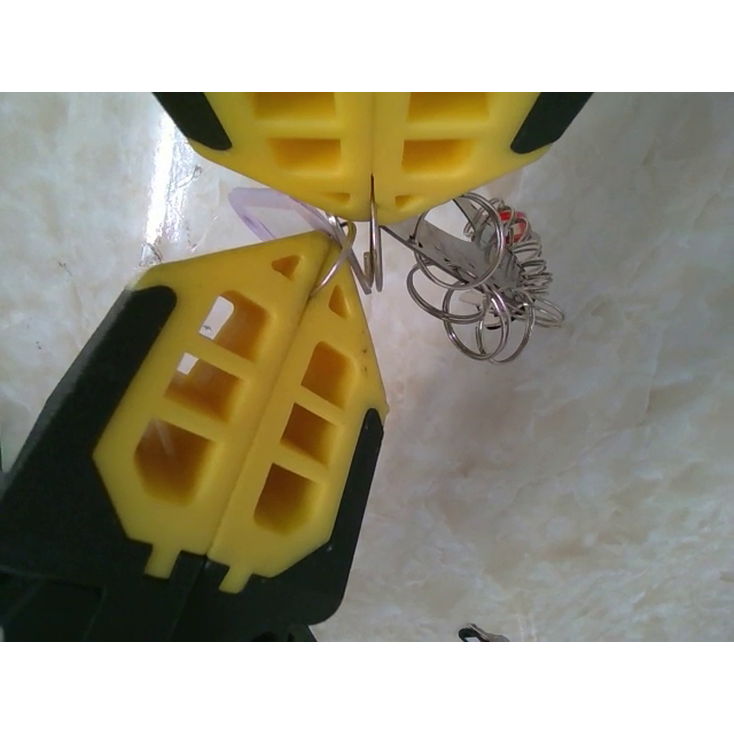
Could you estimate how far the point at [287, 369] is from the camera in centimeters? 7.7 centimeters.
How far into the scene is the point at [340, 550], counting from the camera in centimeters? 7.8 centimeters.
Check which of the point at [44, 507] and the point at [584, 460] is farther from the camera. The point at [584, 460].
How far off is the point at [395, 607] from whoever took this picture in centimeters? 44.2 centimeters.
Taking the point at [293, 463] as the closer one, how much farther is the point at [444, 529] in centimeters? 30.8 centimeters.
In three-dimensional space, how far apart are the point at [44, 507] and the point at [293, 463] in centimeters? 3.4 centimeters.
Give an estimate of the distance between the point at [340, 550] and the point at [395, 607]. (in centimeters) 42.0 centimeters.
